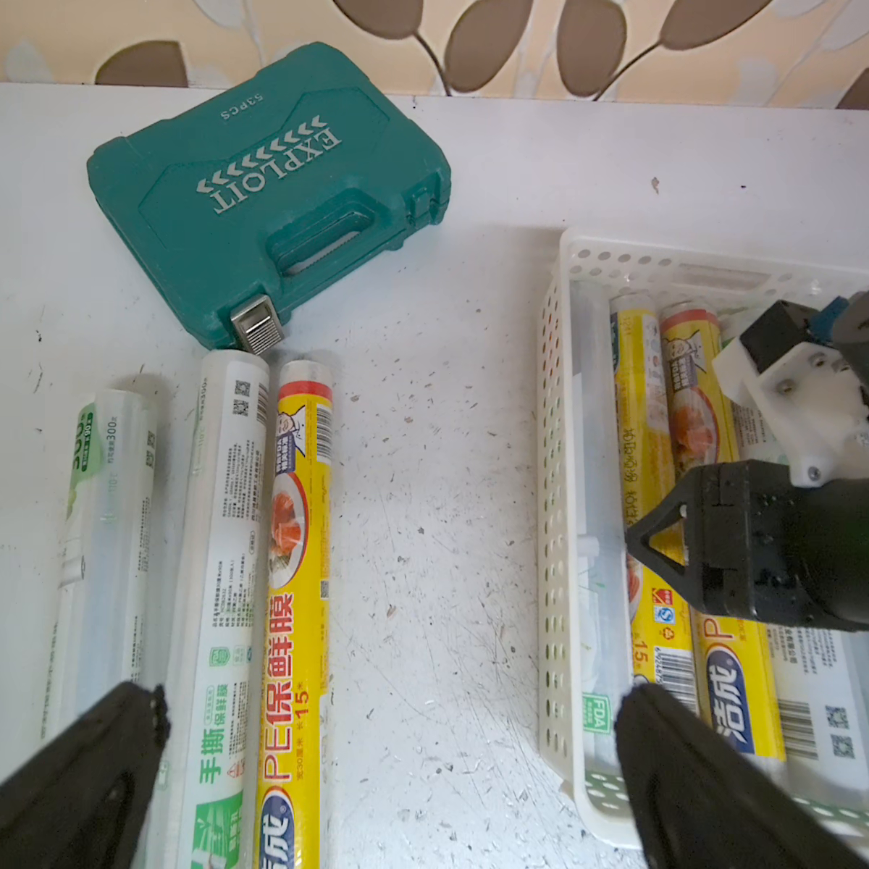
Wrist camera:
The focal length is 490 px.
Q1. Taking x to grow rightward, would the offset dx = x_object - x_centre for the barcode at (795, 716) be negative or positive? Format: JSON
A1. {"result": "positive"}

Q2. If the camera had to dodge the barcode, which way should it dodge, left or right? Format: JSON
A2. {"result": "left"}

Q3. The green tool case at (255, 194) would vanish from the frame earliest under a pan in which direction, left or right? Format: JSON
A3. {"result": "right"}

